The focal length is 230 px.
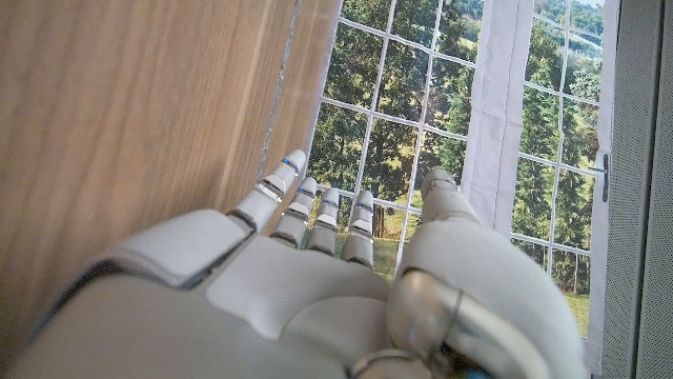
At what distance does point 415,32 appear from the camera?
2.008ft

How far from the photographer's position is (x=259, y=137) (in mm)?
266

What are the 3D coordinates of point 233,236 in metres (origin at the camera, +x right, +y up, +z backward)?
(-0.035, -0.012, -0.076)

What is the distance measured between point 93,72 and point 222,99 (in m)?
0.093

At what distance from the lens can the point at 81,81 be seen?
0.086 metres

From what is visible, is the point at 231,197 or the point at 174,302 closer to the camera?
the point at 174,302

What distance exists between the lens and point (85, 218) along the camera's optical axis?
9.8 cm

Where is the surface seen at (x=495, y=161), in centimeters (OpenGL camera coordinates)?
(39.8, 8.6, -60.0)

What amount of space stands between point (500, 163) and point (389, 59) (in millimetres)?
375

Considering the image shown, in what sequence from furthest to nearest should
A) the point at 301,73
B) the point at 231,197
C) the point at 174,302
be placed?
the point at 301,73, the point at 231,197, the point at 174,302

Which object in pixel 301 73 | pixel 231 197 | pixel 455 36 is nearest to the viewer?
pixel 231 197

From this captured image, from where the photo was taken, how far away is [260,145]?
274 millimetres

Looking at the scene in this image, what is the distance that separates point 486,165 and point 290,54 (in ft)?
1.743

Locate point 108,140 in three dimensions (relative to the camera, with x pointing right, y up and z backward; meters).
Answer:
(-0.100, 0.023, -0.101)

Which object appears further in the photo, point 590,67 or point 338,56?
point 590,67

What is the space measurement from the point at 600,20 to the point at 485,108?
47.1 centimetres

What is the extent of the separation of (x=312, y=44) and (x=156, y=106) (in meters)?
0.374

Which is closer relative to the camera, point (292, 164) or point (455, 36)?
point (292, 164)

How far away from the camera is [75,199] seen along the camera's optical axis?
0.303ft

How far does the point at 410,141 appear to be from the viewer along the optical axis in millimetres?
579

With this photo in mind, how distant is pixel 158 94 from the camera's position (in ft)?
0.394

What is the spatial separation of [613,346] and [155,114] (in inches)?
37.27

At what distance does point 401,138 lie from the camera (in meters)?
0.578
